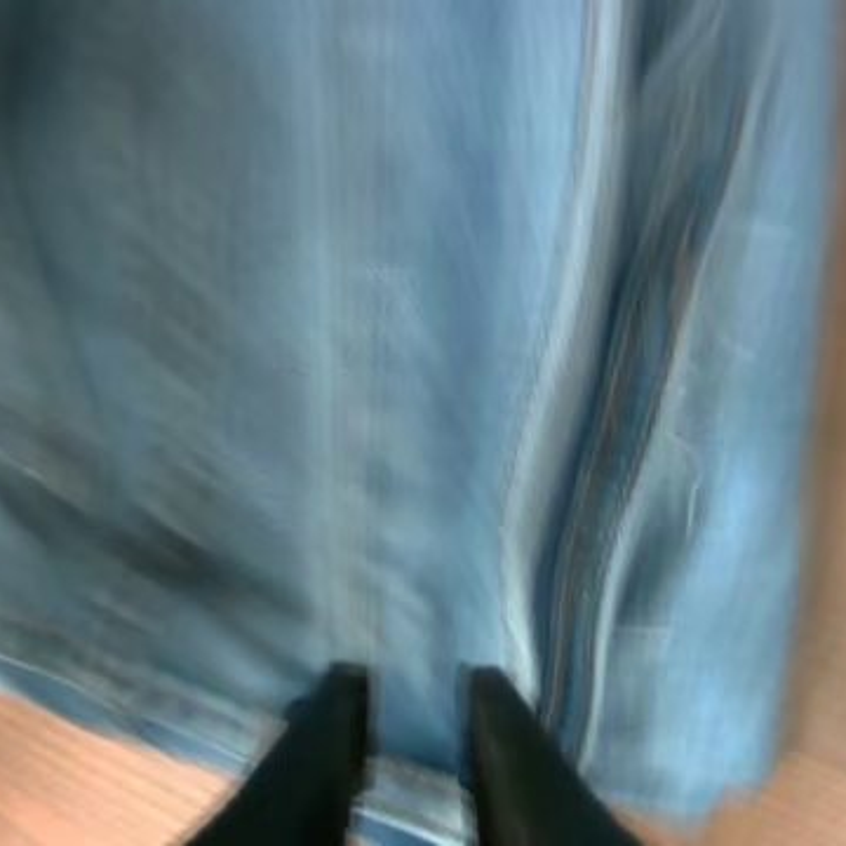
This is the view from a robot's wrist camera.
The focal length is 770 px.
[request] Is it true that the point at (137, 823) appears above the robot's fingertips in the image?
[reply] No.
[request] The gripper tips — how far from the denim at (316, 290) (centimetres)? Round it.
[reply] 10 centimetres in a straight line.
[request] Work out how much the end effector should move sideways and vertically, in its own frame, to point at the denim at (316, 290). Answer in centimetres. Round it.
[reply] Move 2 centimetres left and 3 centimetres up.
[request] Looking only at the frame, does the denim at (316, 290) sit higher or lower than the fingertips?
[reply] In the frame, the denim at (316, 290) appears higher than the fingertips.
